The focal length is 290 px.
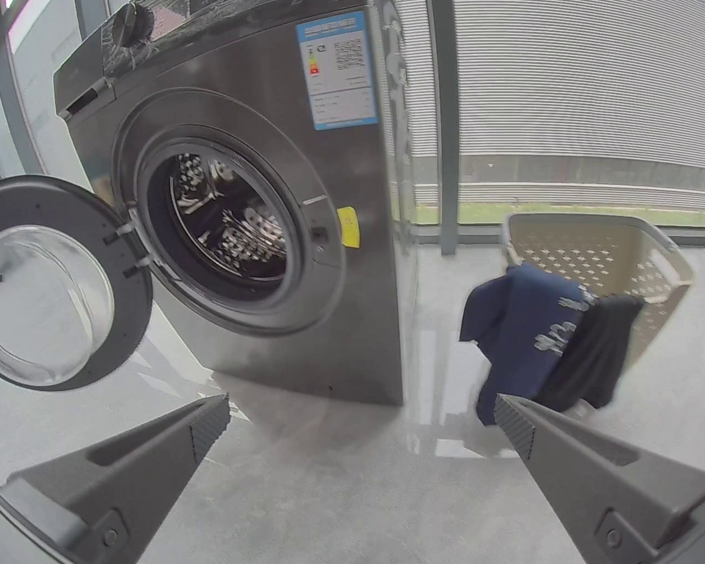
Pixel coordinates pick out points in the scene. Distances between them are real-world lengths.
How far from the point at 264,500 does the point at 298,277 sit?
1.604ft

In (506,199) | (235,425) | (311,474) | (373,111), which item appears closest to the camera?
(373,111)

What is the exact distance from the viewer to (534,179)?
952 millimetres

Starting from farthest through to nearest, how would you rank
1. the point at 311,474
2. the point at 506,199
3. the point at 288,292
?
the point at 506,199, the point at 311,474, the point at 288,292

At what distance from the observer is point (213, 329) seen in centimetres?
61.7

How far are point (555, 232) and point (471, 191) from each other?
1.789 feet

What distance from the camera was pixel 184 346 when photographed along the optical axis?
897 mm

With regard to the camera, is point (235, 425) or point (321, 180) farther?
point (235, 425)

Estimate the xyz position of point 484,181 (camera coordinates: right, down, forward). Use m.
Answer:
(0.516, -0.385, 1.011)

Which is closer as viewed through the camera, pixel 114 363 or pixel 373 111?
pixel 373 111

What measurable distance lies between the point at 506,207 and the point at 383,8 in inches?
39.88

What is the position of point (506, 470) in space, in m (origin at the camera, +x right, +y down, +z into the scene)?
(0.307, 0.391, 0.484)

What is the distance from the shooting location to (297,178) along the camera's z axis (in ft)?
1.075

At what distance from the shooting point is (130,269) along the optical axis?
47.2 centimetres

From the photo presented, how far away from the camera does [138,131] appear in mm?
333

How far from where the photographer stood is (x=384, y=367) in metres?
0.531

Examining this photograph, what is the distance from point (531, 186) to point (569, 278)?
530 millimetres

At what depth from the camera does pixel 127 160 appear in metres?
0.375

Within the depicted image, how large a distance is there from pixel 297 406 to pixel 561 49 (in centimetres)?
136.2

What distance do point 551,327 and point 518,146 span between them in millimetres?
820

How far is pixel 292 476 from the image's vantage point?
1.807 feet

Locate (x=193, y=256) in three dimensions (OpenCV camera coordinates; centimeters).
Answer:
(-33.4, -4.8, 55.4)
